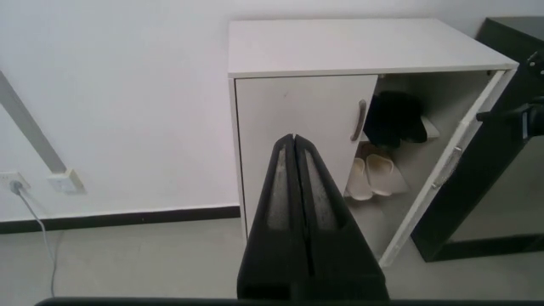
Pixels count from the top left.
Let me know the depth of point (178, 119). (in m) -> Approx. 0.718 m
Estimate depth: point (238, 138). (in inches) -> Approx. 17.9 in
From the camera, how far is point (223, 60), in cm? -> Approx. 62.2 cm
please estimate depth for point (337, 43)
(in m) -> Approx. 0.471 m
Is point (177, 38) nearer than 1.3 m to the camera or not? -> Yep
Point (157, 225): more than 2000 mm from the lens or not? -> Nope
